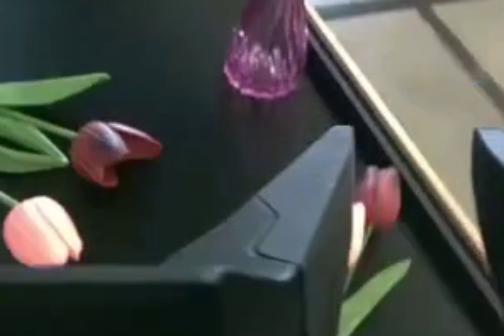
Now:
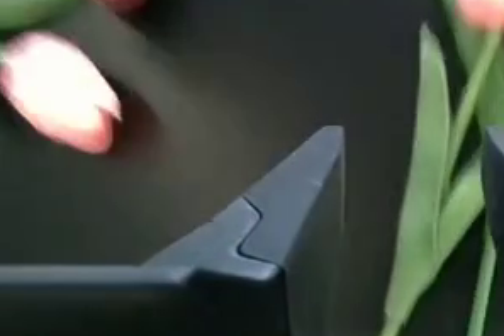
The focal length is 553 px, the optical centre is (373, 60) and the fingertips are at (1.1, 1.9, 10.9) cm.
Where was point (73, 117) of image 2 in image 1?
[49, 250]
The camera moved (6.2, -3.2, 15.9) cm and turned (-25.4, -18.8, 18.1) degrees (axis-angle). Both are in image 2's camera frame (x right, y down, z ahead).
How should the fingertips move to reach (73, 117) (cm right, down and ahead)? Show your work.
Match in image 1: (49, 250)
Lens distortion: small
Without the rotation = (49, 250) rotated by (25.4, 18.8, -18.1) degrees = (298, 42)
Disparity in x = 298 − 73 = 225 px
Pixels from centre = 298 − 373 = -75 px
Depth = (focal length × move right − pixels from centre × move ahead) ÷ disparity = (553 × 6.2 − (-75) × 15.9) ÷ 225 = (3428.6 − (-1192.5)) ÷ 225 = 4621.1 ÷ 225 = 20.5 cm
Right of the camera = (x − centre x) × depth ÷ focal length = (73 − 373) × 20.5 ÷ 553 = -11.1 cm
Down from the camera = (y − centre y) × depth ÷ focal length = (117 − 60) × 20.5 ÷ 553 = 2.1 cm
Offset = (right, down, depth) − fingertips = (-11.1, 2.1, 20.5) − (1.1, 1.9, 10.9) = (-12.2, 0.2, 9.6) cm
Between the fingers? no
